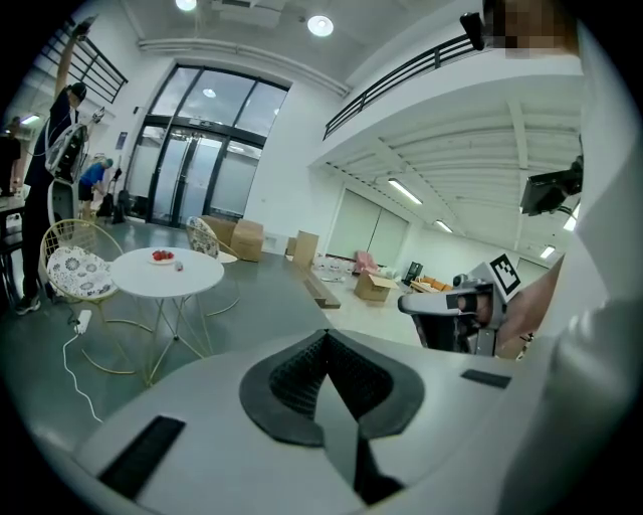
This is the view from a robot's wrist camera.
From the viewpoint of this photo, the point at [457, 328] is 0.165 m away.
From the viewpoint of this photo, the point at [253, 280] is 2.065 m away.
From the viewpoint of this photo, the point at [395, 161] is 2.208 m away.
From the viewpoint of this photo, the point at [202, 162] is 2.738 m away.
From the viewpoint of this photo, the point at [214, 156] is 2.817 m away.
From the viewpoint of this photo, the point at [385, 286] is 3.324 m away.
